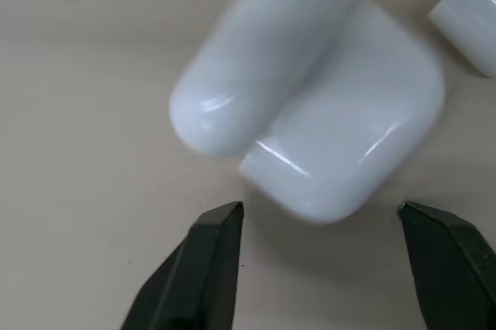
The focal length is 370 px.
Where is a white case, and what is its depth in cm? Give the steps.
Location: (347, 130)
Edge pixels: (287, 210), (416, 38)
Apparent span = sqrt((416 - 287)^2 + (210 - 38)^2) = 215 px
Actual span ≈ 4.6 cm
Depth = focal length * actual span / apparent span = 370 * 4.6 / 215 = 7.9 cm
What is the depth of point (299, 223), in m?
0.094
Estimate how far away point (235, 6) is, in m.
0.069
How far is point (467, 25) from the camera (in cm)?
7.3
